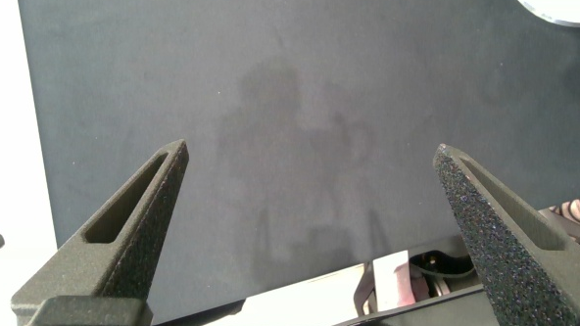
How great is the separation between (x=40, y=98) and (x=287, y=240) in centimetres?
32.4

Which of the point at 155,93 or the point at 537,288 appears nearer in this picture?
the point at 537,288

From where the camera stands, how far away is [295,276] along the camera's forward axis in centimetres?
30.8

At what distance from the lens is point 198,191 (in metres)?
0.33

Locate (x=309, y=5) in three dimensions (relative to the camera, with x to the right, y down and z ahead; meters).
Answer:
(0.021, -0.174, 0.348)

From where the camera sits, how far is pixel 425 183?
31.2cm

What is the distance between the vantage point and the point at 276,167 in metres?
0.33

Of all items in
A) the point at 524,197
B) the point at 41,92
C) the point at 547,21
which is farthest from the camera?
the point at 41,92

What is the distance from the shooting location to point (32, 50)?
36.6 centimetres

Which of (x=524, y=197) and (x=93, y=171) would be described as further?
(x=93, y=171)

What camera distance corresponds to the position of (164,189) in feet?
0.32

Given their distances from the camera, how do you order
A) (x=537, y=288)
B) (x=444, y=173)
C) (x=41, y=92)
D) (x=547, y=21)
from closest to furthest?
(x=537, y=288), (x=444, y=173), (x=547, y=21), (x=41, y=92)

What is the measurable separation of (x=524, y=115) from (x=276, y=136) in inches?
9.70

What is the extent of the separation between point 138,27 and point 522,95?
1.369 ft

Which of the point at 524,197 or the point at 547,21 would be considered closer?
the point at 524,197

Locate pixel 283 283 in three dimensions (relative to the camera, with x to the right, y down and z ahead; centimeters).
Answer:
(-0.6, 11.7, 30.8)

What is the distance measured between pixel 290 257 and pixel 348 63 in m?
0.21

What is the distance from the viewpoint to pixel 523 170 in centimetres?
30.6

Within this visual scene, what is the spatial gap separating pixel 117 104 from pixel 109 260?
1.077ft

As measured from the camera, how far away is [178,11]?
1.178 feet

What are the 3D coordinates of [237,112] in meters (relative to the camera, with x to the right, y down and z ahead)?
(-0.056, -0.054, 0.337)

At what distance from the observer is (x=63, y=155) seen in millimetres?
344
